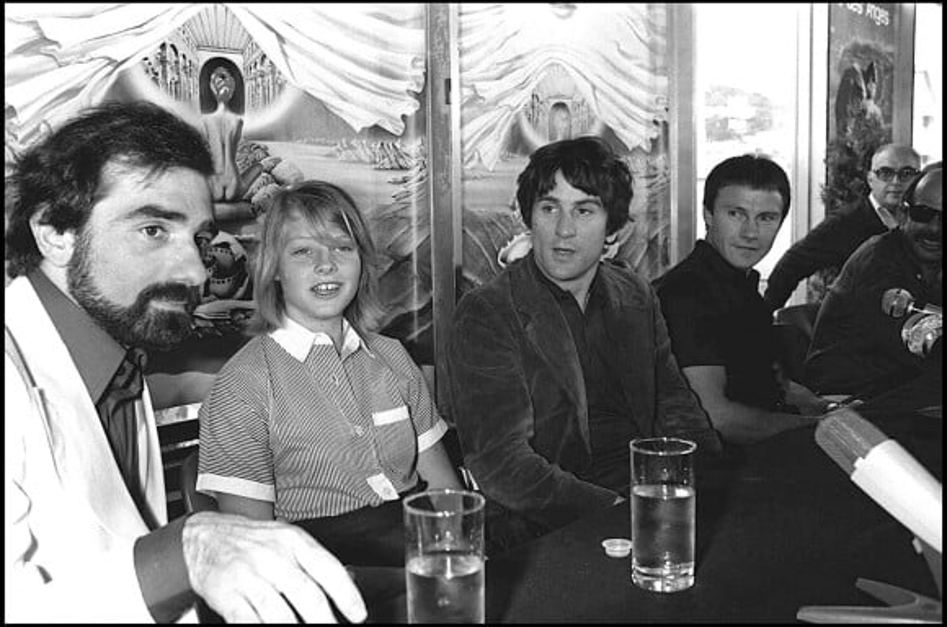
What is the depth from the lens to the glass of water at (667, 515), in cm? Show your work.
Opposite edges: (663, 437), (663, 593)
Actual span across the line of sight: about 18.5 cm
Span in pixels = 593 - 437 = 156 px
Focal length: about 1060 px
Depth = focal length * actual span / span in pixels = 1060 * 18.5 / 156 = 125.7 cm
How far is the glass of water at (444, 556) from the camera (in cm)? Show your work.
Opposite edges: (443, 489), (447, 623)
Actual span across the line of sight: about 13.6 cm
Span in pixels = sqrt((447 - 443)^2 + (623 - 489)^2) = 134 px
Depth = focal length * actual span / span in pixels = 1060 * 13.6 / 134 = 107.6 cm
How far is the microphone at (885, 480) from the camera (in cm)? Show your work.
Opposite edges: (819, 421), (942, 531)
Actual span across the line of sight: about 17.3 cm
Span in pixels = sqrt((942 - 819)^2 + (531 - 421)^2) = 165 px
Depth = focal length * actual span / span in pixels = 1060 * 17.3 / 165 = 111.1 cm
